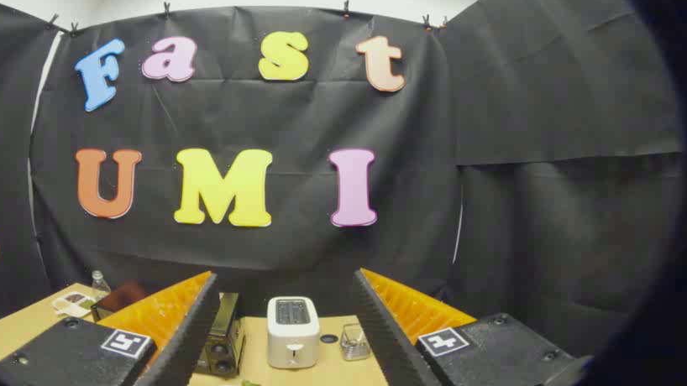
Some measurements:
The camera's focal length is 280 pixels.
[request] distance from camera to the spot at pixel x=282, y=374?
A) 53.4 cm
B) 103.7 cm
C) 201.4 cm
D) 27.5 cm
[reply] A
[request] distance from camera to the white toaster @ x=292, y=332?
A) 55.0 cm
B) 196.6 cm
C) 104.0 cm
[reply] A
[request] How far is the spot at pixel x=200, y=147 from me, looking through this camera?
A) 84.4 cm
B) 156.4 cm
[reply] A
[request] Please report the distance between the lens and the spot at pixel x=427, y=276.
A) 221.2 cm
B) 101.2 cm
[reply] B
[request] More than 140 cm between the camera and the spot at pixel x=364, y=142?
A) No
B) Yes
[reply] A
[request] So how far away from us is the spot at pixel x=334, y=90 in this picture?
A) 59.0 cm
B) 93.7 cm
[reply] B
